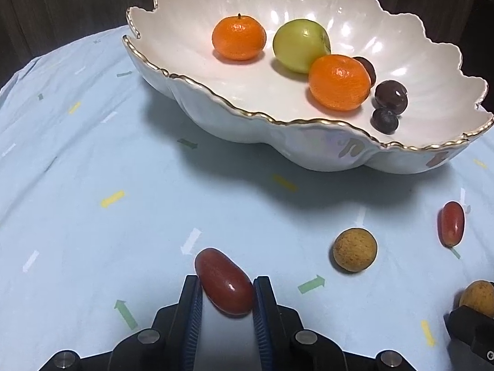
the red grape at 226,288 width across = 0.02 m.
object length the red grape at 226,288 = 0.04 m.
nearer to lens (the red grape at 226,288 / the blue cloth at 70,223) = The red grape.
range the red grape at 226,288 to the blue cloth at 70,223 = 0.10 m.
